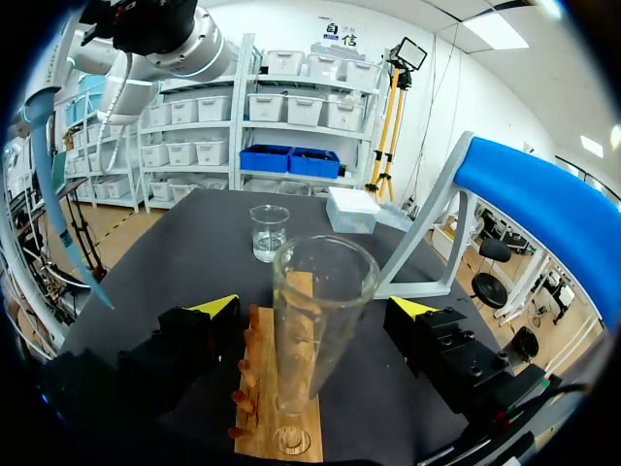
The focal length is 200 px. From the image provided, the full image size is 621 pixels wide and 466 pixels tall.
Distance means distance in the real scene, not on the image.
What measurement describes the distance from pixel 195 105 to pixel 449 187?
206.9 centimetres

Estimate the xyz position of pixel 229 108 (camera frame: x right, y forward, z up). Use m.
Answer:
(-0.792, 1.552, 1.104)

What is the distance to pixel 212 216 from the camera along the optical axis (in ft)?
1.507

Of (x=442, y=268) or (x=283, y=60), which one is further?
(x=283, y=60)

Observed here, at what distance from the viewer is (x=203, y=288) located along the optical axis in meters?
0.267

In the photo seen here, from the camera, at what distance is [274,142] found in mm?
2064

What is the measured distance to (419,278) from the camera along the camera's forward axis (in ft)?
1.153

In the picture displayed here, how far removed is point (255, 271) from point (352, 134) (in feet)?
5.047

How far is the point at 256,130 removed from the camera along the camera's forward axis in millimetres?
1973

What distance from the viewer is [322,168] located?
1.639 meters

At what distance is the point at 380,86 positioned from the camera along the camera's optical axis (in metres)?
1.373

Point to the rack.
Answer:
[277, 389]

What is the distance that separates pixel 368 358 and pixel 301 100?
1607 millimetres

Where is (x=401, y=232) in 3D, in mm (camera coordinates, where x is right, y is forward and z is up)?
(224, 499, -14)

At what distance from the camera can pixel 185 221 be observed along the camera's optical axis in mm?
420

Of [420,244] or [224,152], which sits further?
[224,152]

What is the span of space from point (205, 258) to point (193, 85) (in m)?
1.959

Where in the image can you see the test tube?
[314,330]
